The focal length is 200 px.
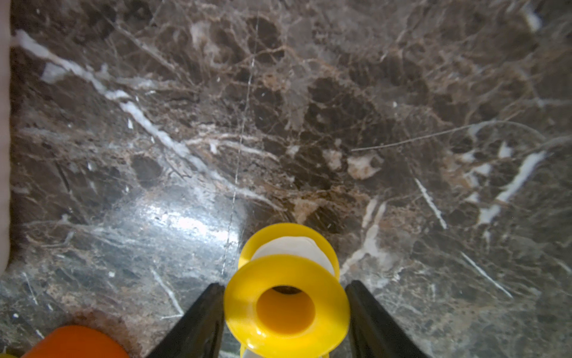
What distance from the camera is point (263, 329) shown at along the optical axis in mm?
89

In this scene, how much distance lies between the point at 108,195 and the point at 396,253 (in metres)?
0.160

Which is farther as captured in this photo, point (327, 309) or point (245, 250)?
point (245, 250)

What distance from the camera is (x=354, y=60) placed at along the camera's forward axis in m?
0.088

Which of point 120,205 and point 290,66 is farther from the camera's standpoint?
point 120,205

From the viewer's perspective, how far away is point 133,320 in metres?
0.132

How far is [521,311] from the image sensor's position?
0.366 feet

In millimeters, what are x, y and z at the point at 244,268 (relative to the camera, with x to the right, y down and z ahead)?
(-17, 36, 85)

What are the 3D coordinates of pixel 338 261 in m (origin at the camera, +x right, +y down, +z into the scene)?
(0.030, 0.043, 0.111)

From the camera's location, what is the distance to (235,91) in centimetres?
9.4

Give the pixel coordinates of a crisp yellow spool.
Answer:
(286,307)

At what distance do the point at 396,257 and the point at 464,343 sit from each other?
70mm

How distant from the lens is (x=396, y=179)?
0.324ft

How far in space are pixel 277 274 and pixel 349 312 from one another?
0.035 meters

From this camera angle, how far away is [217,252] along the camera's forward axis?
0.115m

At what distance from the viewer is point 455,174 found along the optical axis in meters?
0.096

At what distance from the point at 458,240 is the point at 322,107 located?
0.313 ft
